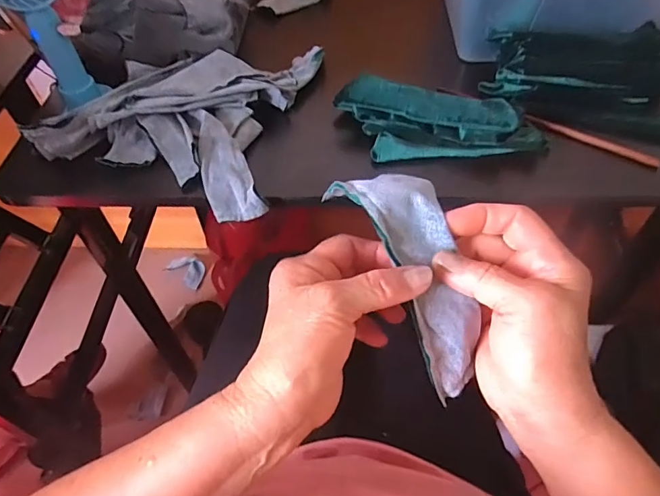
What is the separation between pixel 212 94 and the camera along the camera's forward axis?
503 mm

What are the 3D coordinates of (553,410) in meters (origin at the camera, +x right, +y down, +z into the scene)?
(0.118, 0.086, 0.244)

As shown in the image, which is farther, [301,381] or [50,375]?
[50,375]

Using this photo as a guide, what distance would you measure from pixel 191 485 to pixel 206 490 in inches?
0.41

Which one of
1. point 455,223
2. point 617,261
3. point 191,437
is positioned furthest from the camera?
point 617,261

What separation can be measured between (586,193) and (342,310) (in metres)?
0.349

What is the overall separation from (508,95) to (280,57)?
1.234 ft

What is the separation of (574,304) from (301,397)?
0.503 feet

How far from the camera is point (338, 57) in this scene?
0.793 m

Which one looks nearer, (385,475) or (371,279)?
(371,279)

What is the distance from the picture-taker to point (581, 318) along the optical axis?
252mm

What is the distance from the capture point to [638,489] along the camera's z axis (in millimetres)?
235

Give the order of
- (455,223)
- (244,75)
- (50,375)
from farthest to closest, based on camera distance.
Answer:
1. (50,375)
2. (244,75)
3. (455,223)

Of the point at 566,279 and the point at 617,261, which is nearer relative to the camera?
the point at 566,279

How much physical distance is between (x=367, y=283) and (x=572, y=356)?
0.114m

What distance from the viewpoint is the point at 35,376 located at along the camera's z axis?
39.26 inches

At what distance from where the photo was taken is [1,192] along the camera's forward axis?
19.37 inches

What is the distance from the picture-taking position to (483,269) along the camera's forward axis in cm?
26.8

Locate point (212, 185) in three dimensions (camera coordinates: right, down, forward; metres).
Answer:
(-0.117, -0.062, 0.459)

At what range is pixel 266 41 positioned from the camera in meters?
0.711

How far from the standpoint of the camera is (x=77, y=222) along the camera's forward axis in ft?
2.443

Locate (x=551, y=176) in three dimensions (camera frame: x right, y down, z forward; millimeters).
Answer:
(231, -74, 483)

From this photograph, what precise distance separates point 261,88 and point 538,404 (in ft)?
1.384
